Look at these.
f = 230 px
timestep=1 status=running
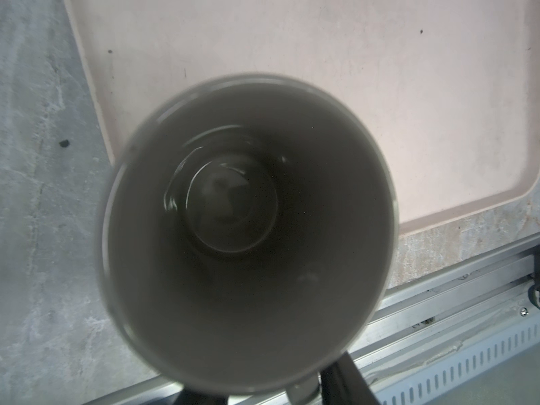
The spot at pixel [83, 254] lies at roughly 15.2 centimetres from the camera.
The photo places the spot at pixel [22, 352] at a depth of 14.9 centimetres.
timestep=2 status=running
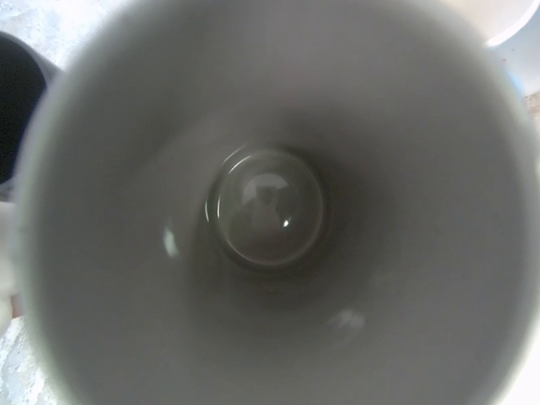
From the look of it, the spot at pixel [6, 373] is 20.1 centimetres from the camera.
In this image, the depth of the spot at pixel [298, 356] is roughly 7.0 centimetres.
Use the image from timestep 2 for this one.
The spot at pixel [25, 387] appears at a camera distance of 19.9 centimetres.
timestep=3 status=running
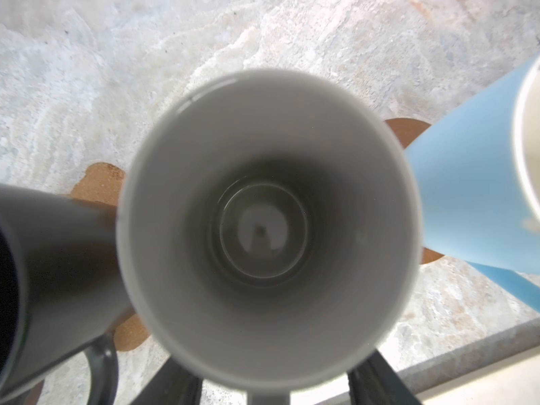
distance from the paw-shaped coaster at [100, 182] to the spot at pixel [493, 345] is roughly 32.7 centimetres
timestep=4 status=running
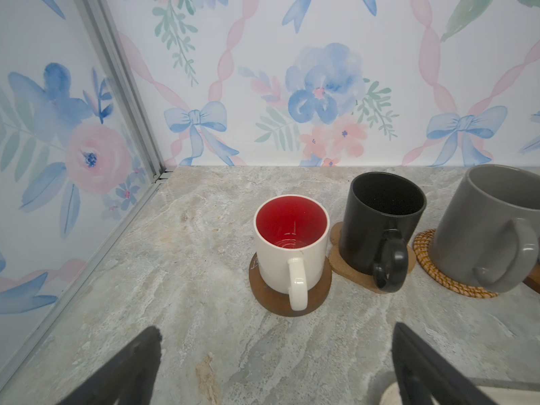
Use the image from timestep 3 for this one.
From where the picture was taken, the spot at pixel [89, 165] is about 17.8 centimetres away.
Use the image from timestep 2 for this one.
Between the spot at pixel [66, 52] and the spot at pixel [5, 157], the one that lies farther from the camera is the spot at pixel [66, 52].
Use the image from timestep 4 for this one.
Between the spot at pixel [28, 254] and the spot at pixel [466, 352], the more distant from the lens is the spot at pixel [28, 254].
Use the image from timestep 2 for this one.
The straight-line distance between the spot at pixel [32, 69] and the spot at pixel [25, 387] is 24.8 centimetres.
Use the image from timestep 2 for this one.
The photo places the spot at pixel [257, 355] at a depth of 7.1 centimetres.
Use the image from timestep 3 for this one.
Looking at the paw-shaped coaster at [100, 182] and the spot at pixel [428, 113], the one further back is the spot at pixel [428, 113].
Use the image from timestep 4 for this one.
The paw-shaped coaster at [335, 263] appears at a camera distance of 30.7 centimetres.
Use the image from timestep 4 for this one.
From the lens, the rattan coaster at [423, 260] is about 30.6 centimetres away.
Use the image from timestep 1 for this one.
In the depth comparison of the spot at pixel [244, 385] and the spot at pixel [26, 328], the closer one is the spot at pixel [244, 385].
